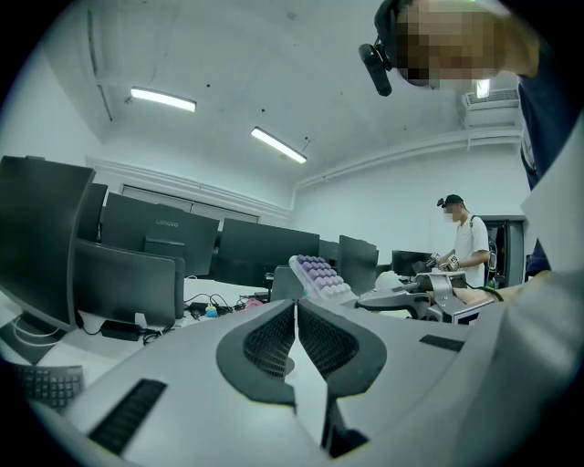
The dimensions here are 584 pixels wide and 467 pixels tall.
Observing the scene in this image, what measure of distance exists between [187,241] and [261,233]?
15.27 inches

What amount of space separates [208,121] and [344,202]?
3.203 meters

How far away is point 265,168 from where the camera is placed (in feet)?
10.702

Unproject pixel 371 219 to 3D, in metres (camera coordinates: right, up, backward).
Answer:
(1.418, 0.267, -2.281)

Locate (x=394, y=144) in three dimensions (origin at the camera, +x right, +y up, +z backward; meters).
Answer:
(1.904, 1.684, -1.968)

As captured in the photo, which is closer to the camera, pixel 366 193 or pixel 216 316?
pixel 216 316

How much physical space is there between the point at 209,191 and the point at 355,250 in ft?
9.452

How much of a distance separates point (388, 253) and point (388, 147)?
6.085 ft

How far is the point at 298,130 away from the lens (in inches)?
92.37

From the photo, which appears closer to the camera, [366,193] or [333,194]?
[366,193]

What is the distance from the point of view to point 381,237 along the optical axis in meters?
2.104

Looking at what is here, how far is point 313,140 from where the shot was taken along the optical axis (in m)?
2.552

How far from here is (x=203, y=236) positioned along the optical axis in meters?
0.630

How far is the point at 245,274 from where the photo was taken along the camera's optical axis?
2.368ft

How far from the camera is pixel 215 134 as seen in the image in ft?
7.394

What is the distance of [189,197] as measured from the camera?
2473mm

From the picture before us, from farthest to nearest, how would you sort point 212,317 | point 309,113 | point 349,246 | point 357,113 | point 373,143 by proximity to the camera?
point 373,143 → point 309,113 → point 357,113 → point 349,246 → point 212,317

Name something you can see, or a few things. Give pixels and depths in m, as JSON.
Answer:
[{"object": "calculator", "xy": [318, 274], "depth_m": 0.232}]
